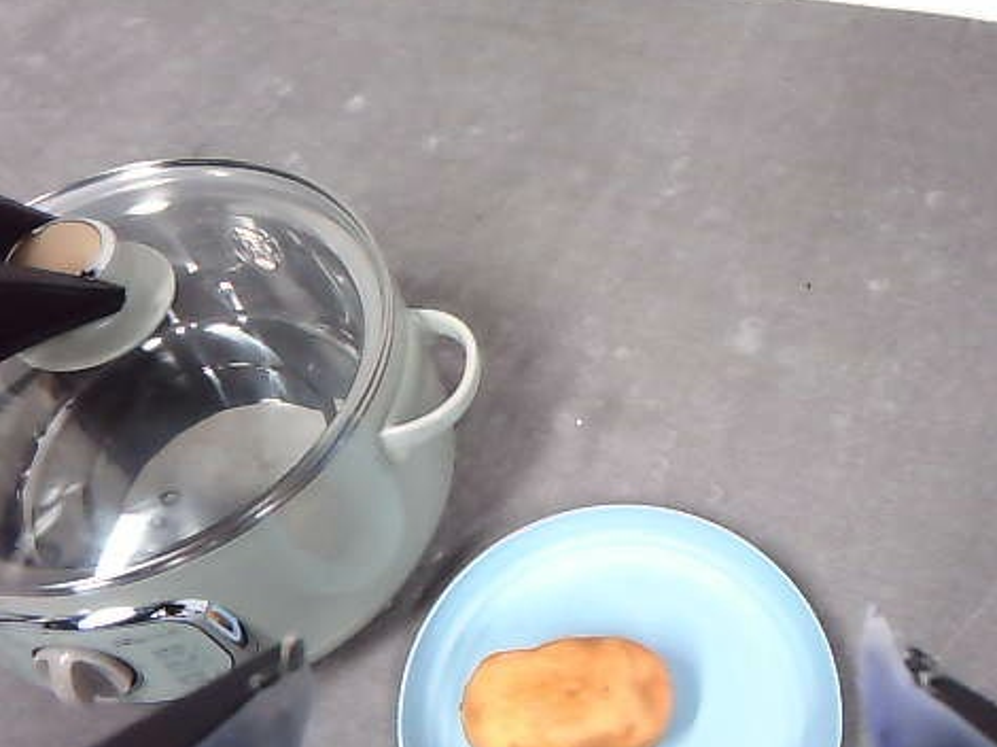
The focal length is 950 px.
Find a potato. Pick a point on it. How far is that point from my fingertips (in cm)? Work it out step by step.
Where the fingertips would meet: at (591, 663), depth: about 13.4 cm
Potato: at (569, 705), depth: about 39.9 cm
Forward = object depth - fingertip depth = 39.9 - 13.4 = 26.5 cm
Right of the fingertips: about -0.9 cm
Down from the fingertips: about 6.9 cm
Total distance = sqrt(forward^2 + right^2 + down^2) = sqrt(26.5^2 + (-0.9)^2 + 6.9^2) = 27.4 cm
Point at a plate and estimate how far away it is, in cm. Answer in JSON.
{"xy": [745, 633], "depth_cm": 46.2}
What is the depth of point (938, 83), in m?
0.669
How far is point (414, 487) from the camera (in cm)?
44.6
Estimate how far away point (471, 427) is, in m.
0.551
